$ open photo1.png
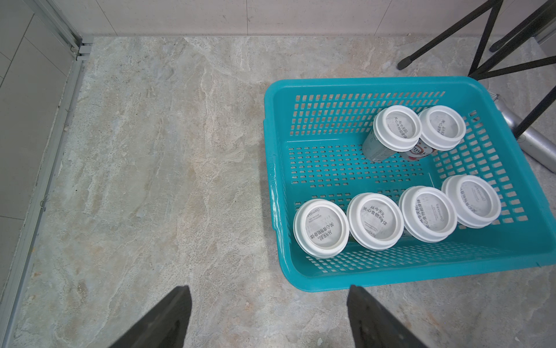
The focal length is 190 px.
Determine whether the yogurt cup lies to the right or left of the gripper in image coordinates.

Right.

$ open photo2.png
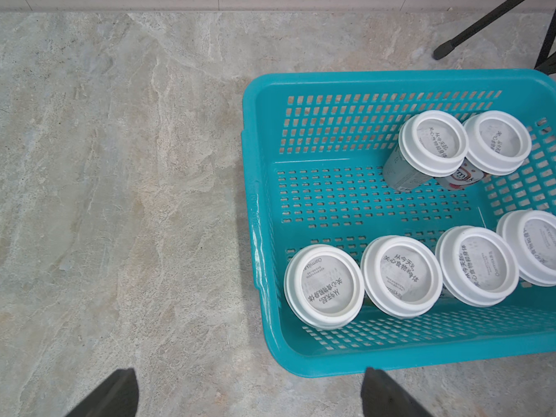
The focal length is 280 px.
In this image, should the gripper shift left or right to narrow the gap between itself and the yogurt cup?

Right.

